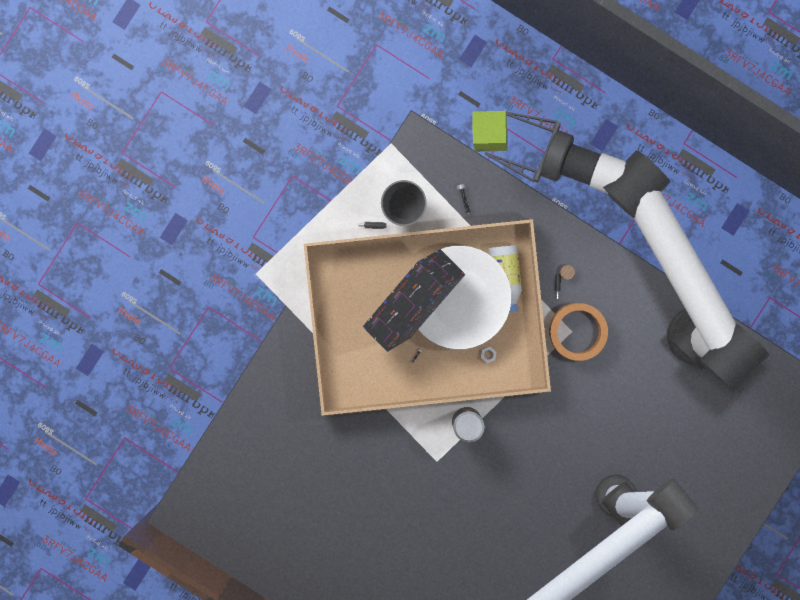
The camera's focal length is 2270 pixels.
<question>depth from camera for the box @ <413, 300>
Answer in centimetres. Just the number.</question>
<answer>383</answer>
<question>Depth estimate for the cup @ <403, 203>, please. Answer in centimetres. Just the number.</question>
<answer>400</answer>
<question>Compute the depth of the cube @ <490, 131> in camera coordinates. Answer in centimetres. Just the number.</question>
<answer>378</answer>
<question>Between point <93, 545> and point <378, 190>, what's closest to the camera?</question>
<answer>point <378, 190></answer>
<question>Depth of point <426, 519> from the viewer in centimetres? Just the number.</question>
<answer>402</answer>
